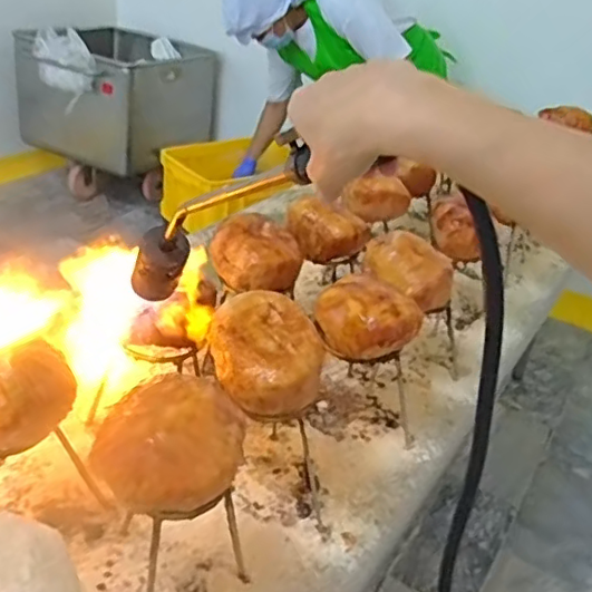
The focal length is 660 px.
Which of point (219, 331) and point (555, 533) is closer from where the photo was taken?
point (219, 331)

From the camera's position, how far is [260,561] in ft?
2.441

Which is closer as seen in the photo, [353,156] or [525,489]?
[353,156]

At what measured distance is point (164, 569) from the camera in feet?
2.384

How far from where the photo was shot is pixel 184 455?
557 millimetres

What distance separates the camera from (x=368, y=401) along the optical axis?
103.6 cm

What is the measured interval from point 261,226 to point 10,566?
63.5cm

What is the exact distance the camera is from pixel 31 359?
0.640 meters

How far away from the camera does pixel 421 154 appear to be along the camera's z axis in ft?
1.037

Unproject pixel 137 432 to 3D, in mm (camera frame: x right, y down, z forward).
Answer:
(-132, 114, 563)

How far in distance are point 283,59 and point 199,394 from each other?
2.121 meters

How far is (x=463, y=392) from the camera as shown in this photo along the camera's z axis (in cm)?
105.3

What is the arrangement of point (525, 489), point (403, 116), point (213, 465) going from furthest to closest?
1. point (525, 489)
2. point (213, 465)
3. point (403, 116)

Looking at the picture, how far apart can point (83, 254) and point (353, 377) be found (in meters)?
0.458

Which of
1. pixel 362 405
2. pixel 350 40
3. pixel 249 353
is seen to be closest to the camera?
pixel 249 353

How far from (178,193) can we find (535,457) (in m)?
1.652

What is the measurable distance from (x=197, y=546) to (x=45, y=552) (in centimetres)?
30.9

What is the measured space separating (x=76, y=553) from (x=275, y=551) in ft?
0.718

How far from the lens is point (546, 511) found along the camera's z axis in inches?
75.36

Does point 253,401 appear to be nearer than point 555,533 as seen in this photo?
Yes

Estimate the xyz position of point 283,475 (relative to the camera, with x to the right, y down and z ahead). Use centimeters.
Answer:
(-1.6, 23.2, 86.5)

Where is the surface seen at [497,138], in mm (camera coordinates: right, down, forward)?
(91, -71, 295)

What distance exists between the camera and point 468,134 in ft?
0.982
